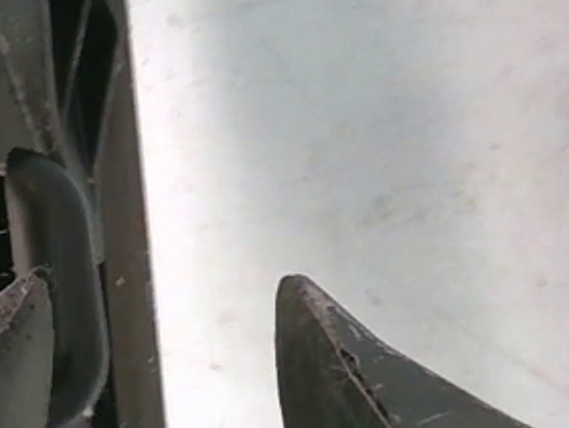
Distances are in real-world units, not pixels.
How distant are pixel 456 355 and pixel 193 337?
113 millimetres

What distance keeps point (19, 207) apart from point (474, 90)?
0.844 feet

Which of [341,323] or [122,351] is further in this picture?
[122,351]

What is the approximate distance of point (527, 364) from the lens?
376 mm

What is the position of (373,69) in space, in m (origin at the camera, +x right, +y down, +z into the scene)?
(0.039, -0.066, 0.409)

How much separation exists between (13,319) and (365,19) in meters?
0.323

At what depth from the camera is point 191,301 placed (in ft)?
1.304

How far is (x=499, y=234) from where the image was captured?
0.387m

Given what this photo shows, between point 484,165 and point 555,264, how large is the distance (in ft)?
0.167

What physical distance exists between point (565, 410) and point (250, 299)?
136mm

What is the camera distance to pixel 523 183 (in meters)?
0.391

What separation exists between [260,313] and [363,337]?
0.282 meters

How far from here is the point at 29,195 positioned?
195mm

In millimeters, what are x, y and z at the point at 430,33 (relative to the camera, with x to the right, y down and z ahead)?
(65, -83, 409)

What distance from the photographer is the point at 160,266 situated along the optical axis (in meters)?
0.402

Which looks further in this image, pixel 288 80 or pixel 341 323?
pixel 288 80

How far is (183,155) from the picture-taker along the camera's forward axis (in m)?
0.412

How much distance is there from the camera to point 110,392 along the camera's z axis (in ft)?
1.307

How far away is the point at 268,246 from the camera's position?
0.398m

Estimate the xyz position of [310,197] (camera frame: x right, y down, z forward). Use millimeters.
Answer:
(10, -8, 400)
